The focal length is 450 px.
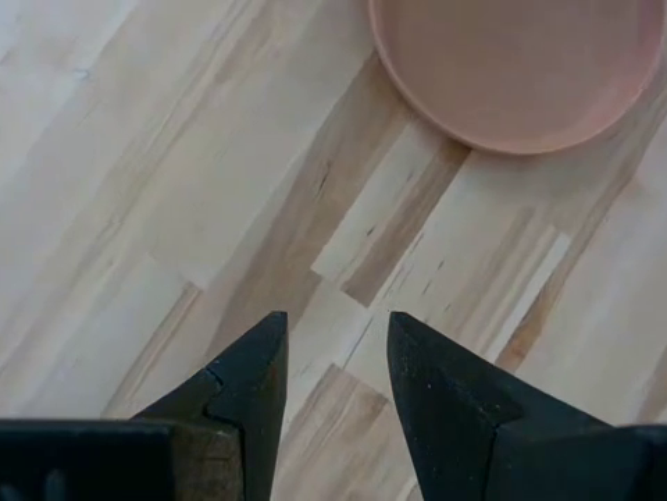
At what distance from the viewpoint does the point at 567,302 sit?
0.995 ft

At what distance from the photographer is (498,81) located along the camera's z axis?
0.981 ft

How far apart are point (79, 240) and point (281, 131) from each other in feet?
0.454

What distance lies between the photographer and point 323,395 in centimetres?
27.9

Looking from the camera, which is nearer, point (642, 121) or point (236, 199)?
point (236, 199)

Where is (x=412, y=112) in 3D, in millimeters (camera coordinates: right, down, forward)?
(49, -88, 291)

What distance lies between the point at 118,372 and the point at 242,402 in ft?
0.776

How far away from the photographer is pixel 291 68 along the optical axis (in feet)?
0.918

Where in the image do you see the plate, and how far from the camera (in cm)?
(516, 70), 30.1 cm

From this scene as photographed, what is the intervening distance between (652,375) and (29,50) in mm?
446

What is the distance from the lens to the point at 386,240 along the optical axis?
28.7 centimetres

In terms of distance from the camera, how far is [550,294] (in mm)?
302

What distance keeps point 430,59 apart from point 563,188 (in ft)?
0.398

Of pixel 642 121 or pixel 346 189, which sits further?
pixel 642 121

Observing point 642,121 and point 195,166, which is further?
point 642,121

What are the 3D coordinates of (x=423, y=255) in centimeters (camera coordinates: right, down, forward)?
(5.6, 0.3, 29.0)

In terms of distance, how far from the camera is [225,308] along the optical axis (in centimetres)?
27.1

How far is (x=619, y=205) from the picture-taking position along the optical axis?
12.19 inches
